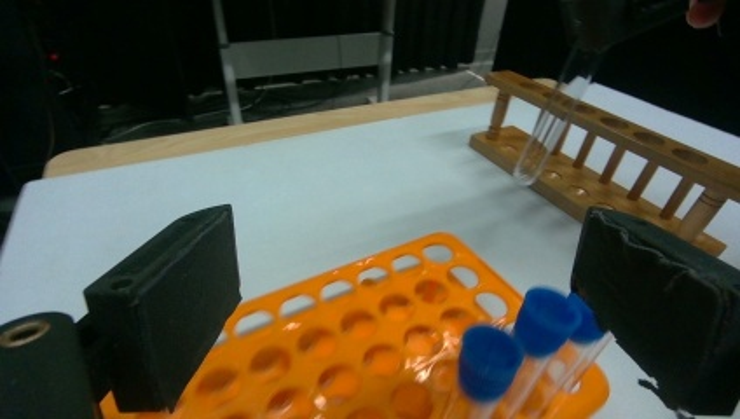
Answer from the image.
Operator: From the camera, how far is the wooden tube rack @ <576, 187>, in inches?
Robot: about 14.3 inches
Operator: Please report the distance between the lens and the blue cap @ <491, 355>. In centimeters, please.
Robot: about 10.0 centimeters
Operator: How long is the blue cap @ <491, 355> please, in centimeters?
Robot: about 2.0 centimeters
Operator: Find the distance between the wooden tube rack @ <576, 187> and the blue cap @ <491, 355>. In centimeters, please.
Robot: about 31.7 centimeters
